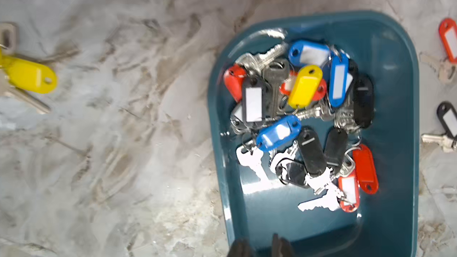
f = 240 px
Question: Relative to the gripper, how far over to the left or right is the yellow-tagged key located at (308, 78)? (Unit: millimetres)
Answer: Probably 41 mm to the right.

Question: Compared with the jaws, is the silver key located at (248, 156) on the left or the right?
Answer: Left, no doubt.

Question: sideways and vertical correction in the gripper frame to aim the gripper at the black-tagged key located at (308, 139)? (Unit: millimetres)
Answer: Shift 46 mm to the right and 45 mm down.

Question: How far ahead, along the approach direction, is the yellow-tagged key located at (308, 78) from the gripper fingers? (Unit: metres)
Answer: Still 0.145 m.

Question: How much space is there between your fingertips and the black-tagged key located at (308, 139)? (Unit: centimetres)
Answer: 15.8 cm.

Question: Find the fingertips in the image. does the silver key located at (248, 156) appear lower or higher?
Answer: The silver key located at (248, 156) is higher in the image.

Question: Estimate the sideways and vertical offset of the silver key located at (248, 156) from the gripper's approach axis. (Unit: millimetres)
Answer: The alignment correction needed for the silver key located at (248, 156) in the gripper frame is 14 mm to the left and 55 mm down.

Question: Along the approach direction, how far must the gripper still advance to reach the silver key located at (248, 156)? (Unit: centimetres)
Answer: 13.3 cm forward.

